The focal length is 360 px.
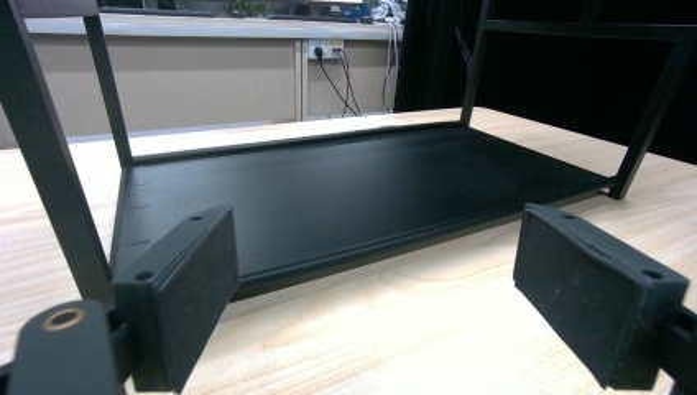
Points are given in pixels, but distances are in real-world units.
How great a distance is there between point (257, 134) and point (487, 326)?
31.0 centimetres

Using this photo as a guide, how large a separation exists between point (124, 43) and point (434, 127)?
112.2 centimetres

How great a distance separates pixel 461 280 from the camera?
185 mm

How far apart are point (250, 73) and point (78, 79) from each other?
0.534 metres

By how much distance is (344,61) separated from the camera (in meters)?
1.519

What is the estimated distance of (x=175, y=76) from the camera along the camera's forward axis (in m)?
1.202

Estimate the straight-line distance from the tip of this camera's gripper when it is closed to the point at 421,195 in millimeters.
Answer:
142

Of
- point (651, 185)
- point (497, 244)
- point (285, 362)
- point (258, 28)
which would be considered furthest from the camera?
point (258, 28)

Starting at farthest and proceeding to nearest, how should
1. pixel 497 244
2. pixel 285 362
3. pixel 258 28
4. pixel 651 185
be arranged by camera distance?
pixel 258 28 > pixel 651 185 > pixel 497 244 > pixel 285 362

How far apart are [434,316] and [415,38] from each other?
4.755 ft

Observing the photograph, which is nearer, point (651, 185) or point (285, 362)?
point (285, 362)

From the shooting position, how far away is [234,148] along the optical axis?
0.298 m

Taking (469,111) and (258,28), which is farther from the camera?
(258,28)

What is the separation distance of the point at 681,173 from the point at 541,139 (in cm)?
12.8

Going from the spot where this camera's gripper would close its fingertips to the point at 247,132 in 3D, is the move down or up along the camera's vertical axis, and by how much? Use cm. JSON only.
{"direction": "up", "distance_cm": 8.1}

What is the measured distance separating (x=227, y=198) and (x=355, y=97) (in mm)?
1477

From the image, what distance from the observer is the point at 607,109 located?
816 mm

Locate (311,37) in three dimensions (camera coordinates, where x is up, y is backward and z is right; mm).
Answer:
(627, -1389, -142)

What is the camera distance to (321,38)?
1.424 m

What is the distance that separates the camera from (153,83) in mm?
1176

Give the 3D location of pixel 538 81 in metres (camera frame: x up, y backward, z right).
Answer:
(0.307, -0.937, 0.503)

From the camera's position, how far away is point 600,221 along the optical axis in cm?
25.2

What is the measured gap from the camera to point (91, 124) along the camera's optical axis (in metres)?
1.139

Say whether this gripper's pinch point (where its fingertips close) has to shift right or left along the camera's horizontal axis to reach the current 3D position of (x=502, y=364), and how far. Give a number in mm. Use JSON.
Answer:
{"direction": "right", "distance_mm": 51}

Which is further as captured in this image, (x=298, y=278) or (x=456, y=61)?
(x=456, y=61)

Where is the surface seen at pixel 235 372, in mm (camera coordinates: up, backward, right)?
(-65, -133, -42)

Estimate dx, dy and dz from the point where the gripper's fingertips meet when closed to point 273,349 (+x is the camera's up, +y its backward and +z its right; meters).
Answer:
(-0.053, -0.029, -0.039)
